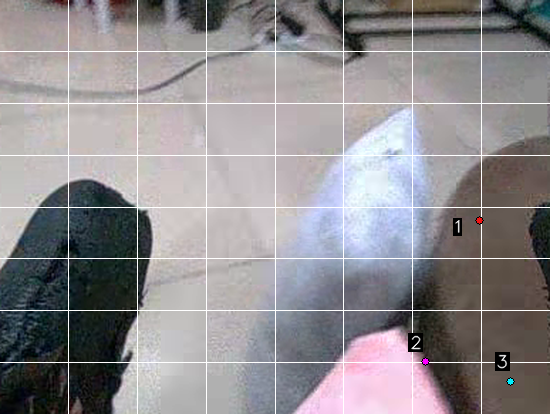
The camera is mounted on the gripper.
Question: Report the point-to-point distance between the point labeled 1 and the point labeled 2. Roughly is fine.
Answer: Approximately 14 centimeters.

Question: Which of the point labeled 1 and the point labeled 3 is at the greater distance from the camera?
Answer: The point labeled 1.

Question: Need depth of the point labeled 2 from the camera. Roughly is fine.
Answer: Approximately 47 centimeters.

